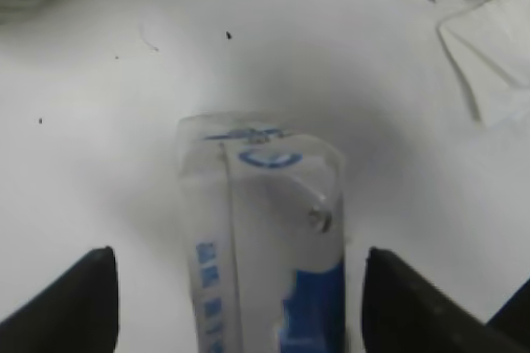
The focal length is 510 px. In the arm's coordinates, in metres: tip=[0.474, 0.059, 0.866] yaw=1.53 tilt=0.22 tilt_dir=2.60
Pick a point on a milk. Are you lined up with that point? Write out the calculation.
Milk: pixel (261, 260)
Going straight down, the gripper lands at: (241, 289)
Error right in the picture ~ 0.003 m
Error up in the picture ~ 0.011 m
Picture right, in the arm's axes = (cos(yaw), sin(yaw)) = (cos(1.53), sin(1.53)) = (0.041, 0.999)
Picture up, in the arm's axes = (-sin(yaw), cos(yaw)) = (-0.999, 0.041)
Move = error right * picture right + error up * picture up = 0.003 * (0.041, 0.999) + 0.011 * (-0.999, 0.041) = (-0.011, 0.003) m
Goal = tip + move = (0.474, 0.059) + (-0.011, 0.003) = (0.463, 0.062) m
Distance to move = sqrt((-0.011)**2 + 0.003**2) = 0.011 m
Lined up (within 0.02 m)? 0.011 < 0.02, so yes
